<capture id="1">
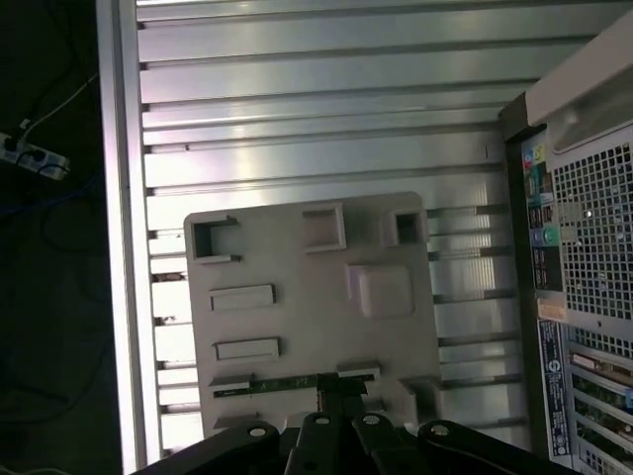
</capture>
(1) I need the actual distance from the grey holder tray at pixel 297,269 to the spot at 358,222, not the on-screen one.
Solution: I get 7.0cm.
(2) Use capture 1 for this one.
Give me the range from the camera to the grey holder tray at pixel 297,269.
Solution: I'd estimate 35.3cm.
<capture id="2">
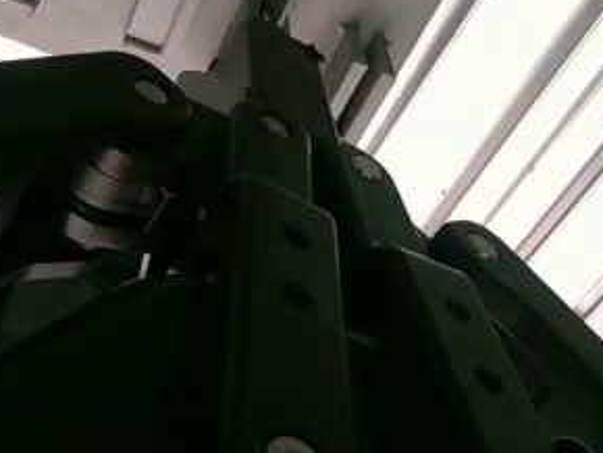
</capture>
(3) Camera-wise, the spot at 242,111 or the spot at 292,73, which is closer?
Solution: That's the spot at 242,111.
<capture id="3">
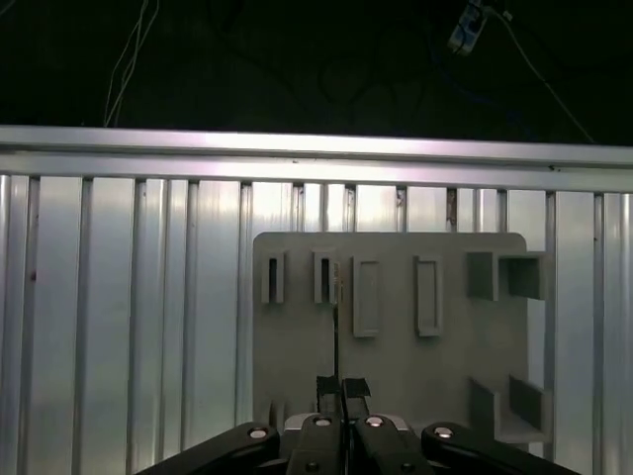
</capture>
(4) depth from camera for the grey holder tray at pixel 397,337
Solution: It's about 29.1cm away.
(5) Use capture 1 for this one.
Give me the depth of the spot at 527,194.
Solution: The camera is 34.4cm from the spot at 527,194.
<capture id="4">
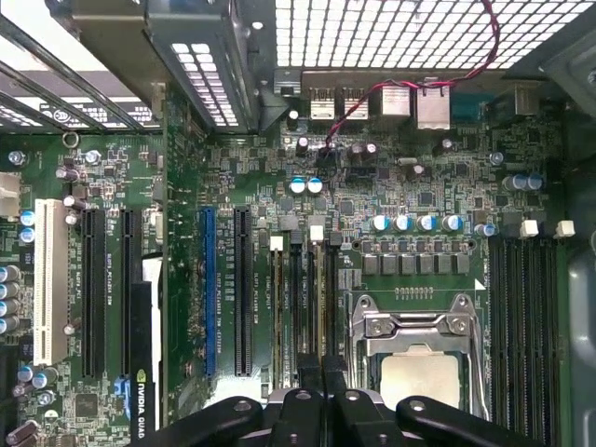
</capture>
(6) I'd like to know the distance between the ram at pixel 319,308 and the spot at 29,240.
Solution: approx 15.9cm
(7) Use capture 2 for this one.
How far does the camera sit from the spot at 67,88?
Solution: Close to 10.4cm.
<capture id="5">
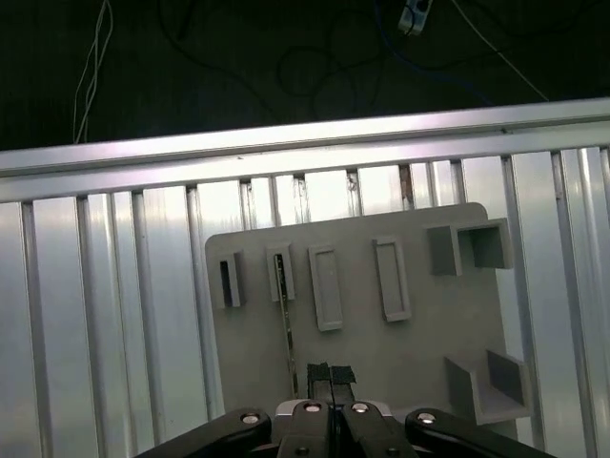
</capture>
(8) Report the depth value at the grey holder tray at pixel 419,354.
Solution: 27.1cm, roughly.
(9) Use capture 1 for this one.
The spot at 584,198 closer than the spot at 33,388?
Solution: yes
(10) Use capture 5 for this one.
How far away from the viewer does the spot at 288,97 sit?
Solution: 111.6cm.
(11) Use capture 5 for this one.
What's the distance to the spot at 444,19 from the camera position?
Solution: It's 114.7cm away.
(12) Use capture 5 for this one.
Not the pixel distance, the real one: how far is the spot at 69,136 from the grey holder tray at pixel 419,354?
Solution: Estimated: 118.5cm.
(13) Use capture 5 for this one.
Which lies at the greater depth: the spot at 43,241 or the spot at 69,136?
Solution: The spot at 69,136 is further.
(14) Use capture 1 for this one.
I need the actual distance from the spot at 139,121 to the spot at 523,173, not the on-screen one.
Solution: Just about 35.4cm.
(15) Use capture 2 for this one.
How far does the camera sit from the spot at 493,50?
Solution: Around 28.4cm.
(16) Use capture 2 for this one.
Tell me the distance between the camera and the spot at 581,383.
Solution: Somewhere near 11.1cm.
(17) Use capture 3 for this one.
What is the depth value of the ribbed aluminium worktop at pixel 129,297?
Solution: 29.2cm or so.
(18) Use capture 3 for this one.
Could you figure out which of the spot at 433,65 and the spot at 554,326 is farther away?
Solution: the spot at 433,65
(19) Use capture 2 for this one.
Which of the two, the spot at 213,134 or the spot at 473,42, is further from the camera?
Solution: The spot at 473,42, it's more distant.
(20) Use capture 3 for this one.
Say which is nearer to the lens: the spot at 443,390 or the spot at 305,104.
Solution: The spot at 443,390 is in front.
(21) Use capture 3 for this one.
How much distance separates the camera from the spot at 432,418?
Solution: About 29.0cm.
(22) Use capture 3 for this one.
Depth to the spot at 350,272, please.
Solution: Estimated at 28.9cm.
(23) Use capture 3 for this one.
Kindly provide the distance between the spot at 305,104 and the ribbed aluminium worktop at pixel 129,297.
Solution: Close to 95.7cm.
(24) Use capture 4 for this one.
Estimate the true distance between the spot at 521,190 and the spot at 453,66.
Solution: I'd say 8.7cm.
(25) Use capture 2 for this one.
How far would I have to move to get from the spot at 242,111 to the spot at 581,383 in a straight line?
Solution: Roughly 6.0cm in a straight line.
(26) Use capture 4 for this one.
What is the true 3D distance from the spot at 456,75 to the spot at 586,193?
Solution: Close to 9.9cm.
